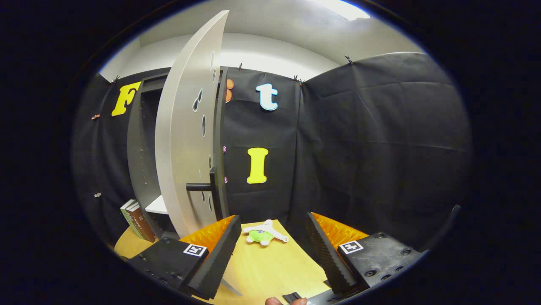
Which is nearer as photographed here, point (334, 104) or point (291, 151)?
point (334, 104)

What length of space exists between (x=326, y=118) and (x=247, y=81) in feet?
2.506

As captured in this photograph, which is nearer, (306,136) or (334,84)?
(334,84)

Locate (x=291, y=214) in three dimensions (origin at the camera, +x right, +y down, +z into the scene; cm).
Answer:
(18.3, 69.4, 135.8)

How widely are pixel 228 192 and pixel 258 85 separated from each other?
1.092 m

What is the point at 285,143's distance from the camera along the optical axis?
1.247 metres

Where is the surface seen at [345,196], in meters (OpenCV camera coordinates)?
(0.488, 0.302, 0.835)

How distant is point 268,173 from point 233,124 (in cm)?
55.9

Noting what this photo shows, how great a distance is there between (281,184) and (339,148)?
648 millimetres

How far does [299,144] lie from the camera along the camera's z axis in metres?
1.270

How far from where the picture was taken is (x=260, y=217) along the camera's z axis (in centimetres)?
121.6

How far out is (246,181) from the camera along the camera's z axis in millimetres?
1128

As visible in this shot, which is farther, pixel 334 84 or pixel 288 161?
pixel 288 161

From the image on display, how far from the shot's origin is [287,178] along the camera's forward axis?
129.3 cm

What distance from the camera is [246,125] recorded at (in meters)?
1.072

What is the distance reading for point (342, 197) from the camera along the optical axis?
2.808 feet

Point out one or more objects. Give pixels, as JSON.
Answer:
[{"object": "cabinet door", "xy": [186, 140]}, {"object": "plush toy", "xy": [263, 234]}, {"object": "table", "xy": [270, 271]}]

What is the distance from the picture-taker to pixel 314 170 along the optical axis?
114.0 centimetres
